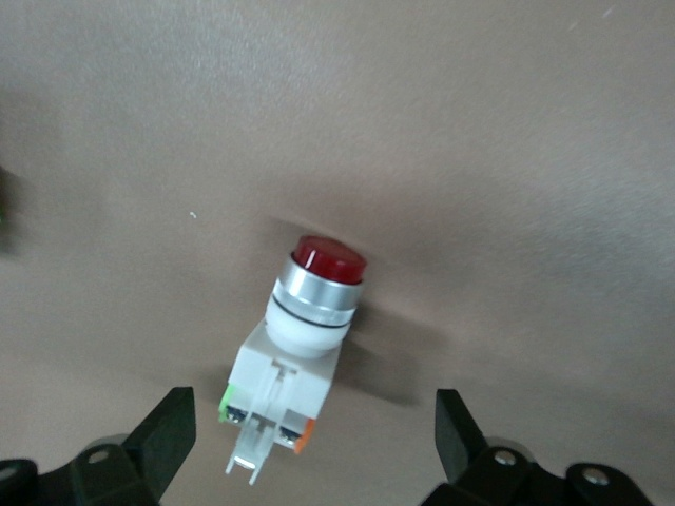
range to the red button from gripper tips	73 millimeters
